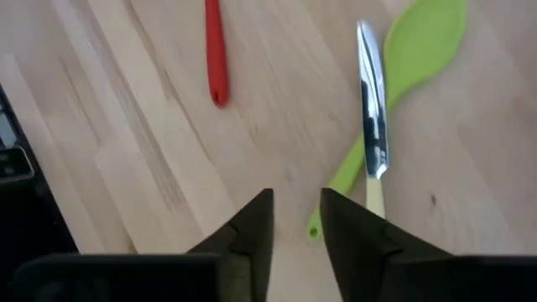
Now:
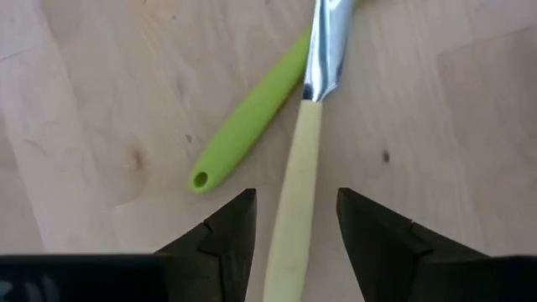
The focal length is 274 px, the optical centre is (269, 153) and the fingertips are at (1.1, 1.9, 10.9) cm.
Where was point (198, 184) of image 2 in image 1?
[312, 234]
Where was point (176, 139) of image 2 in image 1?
[294, 208]
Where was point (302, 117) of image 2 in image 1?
[369, 189]
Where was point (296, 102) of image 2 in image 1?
[363, 180]
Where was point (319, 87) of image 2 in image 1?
[377, 169]
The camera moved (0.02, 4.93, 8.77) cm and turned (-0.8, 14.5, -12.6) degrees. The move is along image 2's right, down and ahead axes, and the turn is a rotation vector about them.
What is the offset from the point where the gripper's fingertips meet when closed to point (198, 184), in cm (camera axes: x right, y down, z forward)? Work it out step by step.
In image 1: (312, 234)
Lens distortion: small
Corrected for the turn = (312, 234) rotated by (0.8, -14.5, 12.6) degrees = (224, 230)
Disparity in y = 230 − 184 = 46 px
Pixels from centre = 230 − 153 = 77 px
Depth = (focal length × move down − pixels from centre × move ahead) ÷ disparity = (274 × 4.93 − 77 × 8.77) ÷ 46 = (1350.82 − 675.29) ÷ 46 = 675.53 ÷ 46 = 14.7 cm
Right of the camera = (x − centre x) × depth ÷ focal length = (198 − 269) × 14.7 ÷ 274 = -3.8 cm
Down from the camera = (y − centre y) × depth ÷ focal length = (184 − 153) × 14.7 ÷ 274 = 1.7 cm
Offset = (right, down, depth) − fingertips = (-3.8, 1.7, 14.7) − (1.1, 1.9, 10.9) = (-4.9, -0.2, 3.8) cm
Between the fingers? no
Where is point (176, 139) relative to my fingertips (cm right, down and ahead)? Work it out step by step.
In image 1: (294, 208)
Lens distortion: small
Corrected for the turn = (294, 208) rotated by (0.8, -14.5, 12.6) degrees = (212, 201)
Disparity in y = 201 − 139 = 62 px
Pixels from centre = 201 − 153 = 48 px
Depth = (focal length × move down − pixels from centre × move ahead) ÷ disparity = (274 × 4.93 − 48 × 8.77) ÷ 62 = (1350.82 − 420.96) ÷ 62 = 929.86 ÷ 62 = 15.0 cm
Right of the camera = (x − centre x) × depth ÷ focal length = (176 − 269) × 15.0 ÷ 274 = -5.1 cm
Down from the camera = (y − centre y) × depth ÷ focal length = (139 − 153) × 15.0 ÷ 274 = -0.8 cm
Offset = (right, down, depth) − fingertips = (-5.1, -0.8, 15.0) − (1.1, 1.9, 10.9) = (-6.2, -2.7, 4.1) cm
Between the fingers? no
